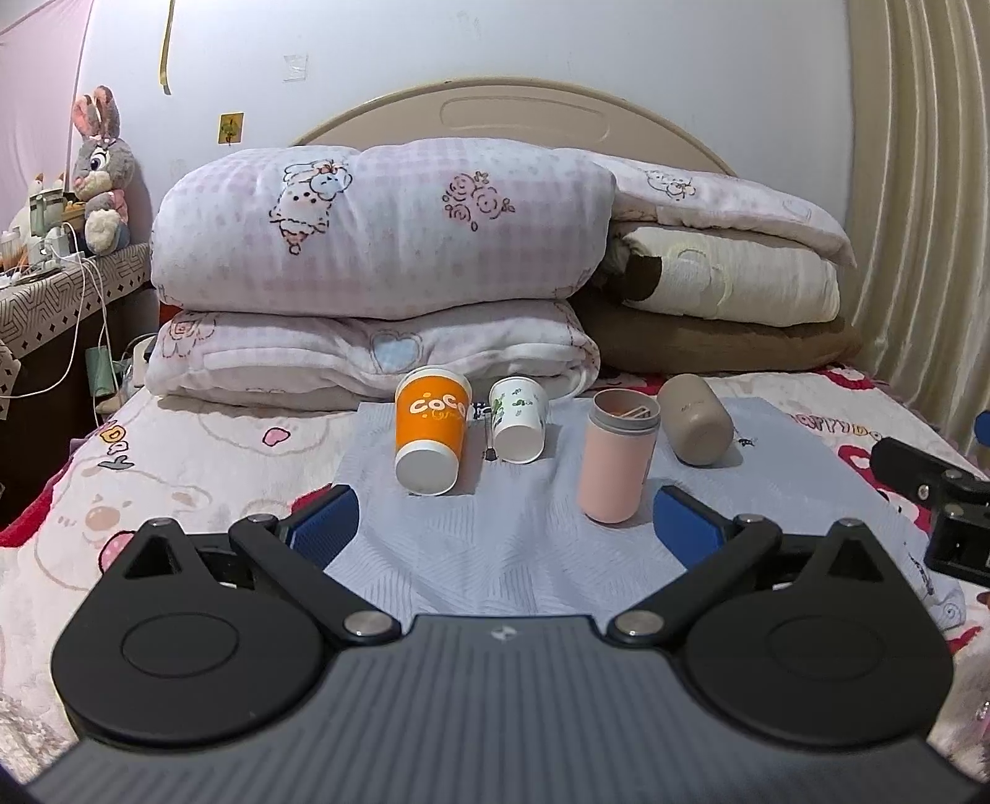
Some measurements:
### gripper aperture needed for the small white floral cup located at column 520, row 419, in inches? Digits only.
2.3

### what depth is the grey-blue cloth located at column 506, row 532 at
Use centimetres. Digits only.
38.6

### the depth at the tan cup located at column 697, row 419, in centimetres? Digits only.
46.1

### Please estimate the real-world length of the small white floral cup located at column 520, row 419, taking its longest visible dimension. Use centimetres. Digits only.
9.8

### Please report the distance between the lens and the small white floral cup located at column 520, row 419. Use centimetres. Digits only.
46.8

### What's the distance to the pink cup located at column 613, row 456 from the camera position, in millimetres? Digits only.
365

